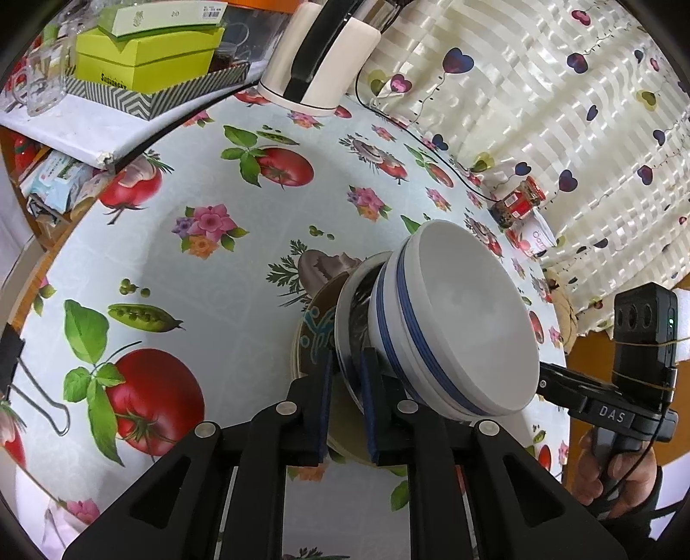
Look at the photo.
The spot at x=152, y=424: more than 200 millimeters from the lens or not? no
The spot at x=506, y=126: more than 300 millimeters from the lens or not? yes
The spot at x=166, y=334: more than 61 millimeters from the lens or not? yes
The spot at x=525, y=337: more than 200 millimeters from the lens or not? no
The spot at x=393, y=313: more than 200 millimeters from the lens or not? no
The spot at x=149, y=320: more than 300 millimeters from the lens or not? no
